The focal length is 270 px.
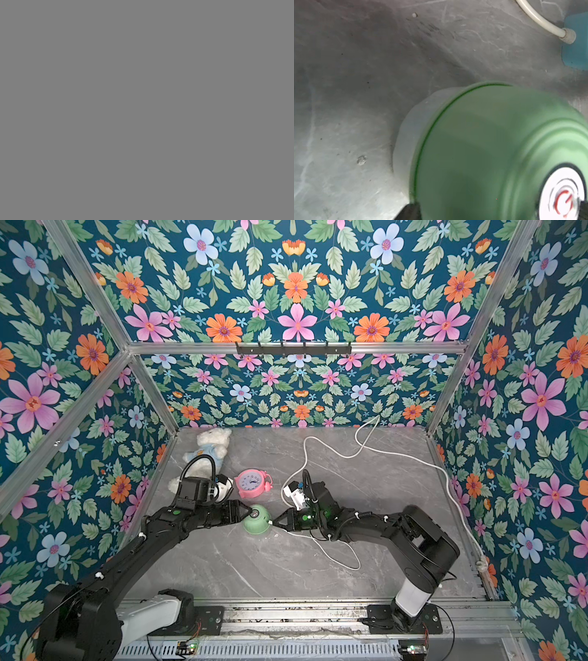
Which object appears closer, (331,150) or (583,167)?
(583,167)

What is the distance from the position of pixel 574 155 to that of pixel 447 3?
140mm

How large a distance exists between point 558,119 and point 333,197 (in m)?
0.138

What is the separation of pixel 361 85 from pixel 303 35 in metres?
0.040

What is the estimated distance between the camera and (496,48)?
21.9 cm

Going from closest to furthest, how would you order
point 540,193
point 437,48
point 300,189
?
1. point 540,193
2. point 300,189
3. point 437,48

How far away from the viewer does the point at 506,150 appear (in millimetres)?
100

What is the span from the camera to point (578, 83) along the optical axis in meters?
0.260

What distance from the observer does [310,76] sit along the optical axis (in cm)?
17.5

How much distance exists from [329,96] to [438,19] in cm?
8.2

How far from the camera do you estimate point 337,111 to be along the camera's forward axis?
0.182m

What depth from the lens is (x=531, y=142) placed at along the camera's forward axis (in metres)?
0.100

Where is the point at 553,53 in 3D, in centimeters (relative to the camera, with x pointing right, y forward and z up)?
(10.7, 24.4, 5.0)

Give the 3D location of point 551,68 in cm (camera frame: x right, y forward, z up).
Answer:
(10.4, 24.4, 3.6)

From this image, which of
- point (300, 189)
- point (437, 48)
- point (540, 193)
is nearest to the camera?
point (540, 193)

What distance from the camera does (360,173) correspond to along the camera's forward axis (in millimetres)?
190

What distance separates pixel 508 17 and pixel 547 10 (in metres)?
0.049

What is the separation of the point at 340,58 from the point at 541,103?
12.5 cm

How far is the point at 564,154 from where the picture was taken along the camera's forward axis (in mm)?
105

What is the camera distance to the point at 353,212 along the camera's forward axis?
0.626 ft

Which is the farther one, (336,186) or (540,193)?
(336,186)

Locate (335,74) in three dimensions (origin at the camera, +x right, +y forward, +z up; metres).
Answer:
(-0.059, 0.180, 0.022)
